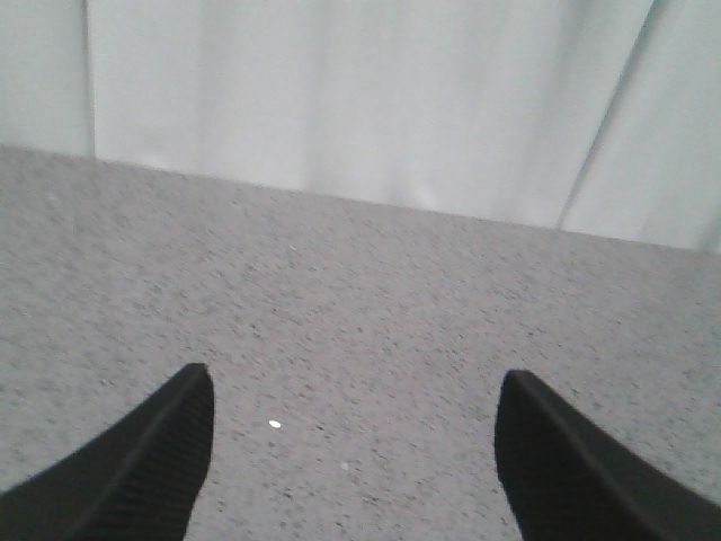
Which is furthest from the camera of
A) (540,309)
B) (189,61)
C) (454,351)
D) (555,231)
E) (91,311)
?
(555,231)

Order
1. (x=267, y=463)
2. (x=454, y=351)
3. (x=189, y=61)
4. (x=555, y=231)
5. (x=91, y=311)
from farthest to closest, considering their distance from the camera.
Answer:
(x=555, y=231), (x=189, y=61), (x=454, y=351), (x=91, y=311), (x=267, y=463)

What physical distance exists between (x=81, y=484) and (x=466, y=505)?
0.262 m

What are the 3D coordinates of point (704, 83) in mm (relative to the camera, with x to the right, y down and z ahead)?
(293, -140, 479)

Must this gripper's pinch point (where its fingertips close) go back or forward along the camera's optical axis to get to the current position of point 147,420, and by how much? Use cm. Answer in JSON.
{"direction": "back", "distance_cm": 2.9}

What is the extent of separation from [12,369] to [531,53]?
42.2 cm

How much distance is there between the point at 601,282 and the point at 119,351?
397mm

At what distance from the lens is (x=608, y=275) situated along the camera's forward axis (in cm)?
51.3

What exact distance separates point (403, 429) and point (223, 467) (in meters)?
0.103

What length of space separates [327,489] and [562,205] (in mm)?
375

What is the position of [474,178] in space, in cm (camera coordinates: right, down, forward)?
(10.5, -6.5, 51.6)

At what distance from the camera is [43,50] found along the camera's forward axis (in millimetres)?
403

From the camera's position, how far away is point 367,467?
0.978 ft

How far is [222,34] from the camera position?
41.0 cm

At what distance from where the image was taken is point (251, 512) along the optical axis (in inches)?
10.43

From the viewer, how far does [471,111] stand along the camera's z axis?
18.64 inches

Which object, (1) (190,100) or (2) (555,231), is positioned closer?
(1) (190,100)

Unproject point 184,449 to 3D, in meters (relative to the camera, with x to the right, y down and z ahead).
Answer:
(-0.030, 0.034, 0.095)

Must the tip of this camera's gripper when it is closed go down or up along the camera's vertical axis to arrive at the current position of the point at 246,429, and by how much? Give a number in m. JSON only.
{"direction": "down", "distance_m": 0.064}

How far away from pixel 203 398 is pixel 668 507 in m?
0.075

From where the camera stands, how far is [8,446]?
0.864ft

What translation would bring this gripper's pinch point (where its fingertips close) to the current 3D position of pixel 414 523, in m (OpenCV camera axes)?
(0.027, 0.104, 0.162)

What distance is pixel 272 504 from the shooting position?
0.270m

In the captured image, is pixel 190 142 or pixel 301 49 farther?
pixel 190 142

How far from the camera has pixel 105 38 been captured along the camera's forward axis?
400 mm

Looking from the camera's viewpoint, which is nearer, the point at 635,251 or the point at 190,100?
the point at 190,100

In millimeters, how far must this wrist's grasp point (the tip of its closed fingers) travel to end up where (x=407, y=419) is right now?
224
